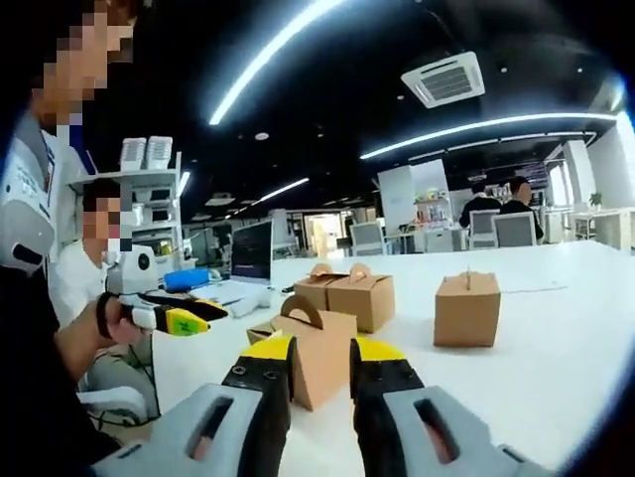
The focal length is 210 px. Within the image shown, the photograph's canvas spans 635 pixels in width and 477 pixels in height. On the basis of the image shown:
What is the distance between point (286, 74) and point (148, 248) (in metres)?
2.42

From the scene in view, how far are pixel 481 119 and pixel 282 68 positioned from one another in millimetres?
3324

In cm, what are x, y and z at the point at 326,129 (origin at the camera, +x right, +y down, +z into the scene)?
(7.8, -185.0, 315.5)

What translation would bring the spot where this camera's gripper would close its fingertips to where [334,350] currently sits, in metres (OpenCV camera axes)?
(0.002, 0.062, 0.074)

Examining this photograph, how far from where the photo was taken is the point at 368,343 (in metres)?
0.10

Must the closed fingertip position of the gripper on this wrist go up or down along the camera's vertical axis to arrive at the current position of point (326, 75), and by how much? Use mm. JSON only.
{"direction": "up", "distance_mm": 1941}

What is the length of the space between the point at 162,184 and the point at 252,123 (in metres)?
1.59

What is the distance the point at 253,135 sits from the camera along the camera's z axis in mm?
3012

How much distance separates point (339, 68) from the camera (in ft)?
5.66

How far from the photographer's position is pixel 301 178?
5.09 meters

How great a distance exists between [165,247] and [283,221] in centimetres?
332.3

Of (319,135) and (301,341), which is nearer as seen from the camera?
(301,341)

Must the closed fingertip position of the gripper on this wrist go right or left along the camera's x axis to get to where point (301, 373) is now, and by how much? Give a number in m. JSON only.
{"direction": "left", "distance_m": 0.031}

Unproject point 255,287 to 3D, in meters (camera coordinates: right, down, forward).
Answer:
(-0.255, 0.180, 0.759)

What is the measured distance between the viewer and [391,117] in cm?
278.5

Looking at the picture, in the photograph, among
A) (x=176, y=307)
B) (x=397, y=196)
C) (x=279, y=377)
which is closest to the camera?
(x=279, y=377)

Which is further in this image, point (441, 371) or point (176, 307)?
point (176, 307)

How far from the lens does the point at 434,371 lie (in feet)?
0.64

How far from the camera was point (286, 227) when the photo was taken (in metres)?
5.44

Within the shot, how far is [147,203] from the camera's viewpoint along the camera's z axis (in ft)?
7.75

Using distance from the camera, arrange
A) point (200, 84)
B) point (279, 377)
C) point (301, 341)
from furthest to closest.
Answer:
point (200, 84) → point (301, 341) → point (279, 377)

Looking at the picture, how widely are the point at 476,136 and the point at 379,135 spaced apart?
233.6 cm

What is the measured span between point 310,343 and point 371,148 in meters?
4.38

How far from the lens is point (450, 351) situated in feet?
0.73

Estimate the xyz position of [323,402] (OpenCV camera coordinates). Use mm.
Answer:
(2, 180, 181)

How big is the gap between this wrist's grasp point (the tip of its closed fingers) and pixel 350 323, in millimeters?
110

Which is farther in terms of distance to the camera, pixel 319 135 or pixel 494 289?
pixel 319 135
